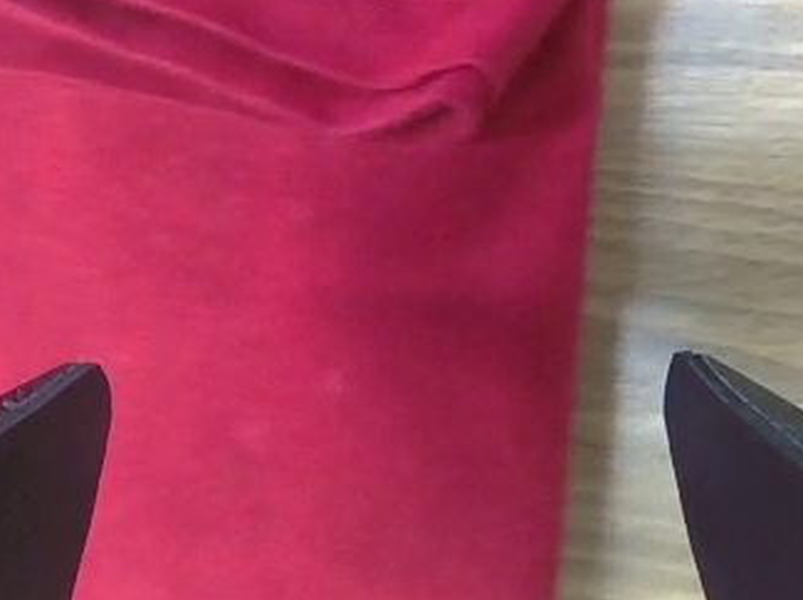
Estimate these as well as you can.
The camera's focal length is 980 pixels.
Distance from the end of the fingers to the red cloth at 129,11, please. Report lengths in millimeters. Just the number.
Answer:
86
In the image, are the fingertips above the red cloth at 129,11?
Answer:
no
